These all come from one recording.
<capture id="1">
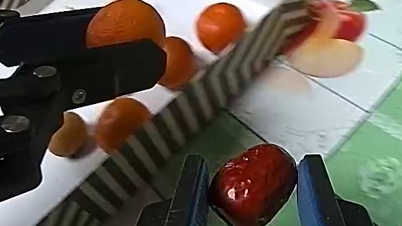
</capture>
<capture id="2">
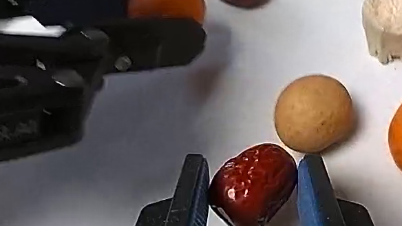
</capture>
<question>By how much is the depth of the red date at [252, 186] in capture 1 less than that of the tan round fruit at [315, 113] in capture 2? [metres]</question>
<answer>0.025 m</answer>
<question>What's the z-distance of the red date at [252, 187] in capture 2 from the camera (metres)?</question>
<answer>0.110 m</answer>
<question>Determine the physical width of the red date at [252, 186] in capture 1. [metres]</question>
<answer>0.026 m</answer>
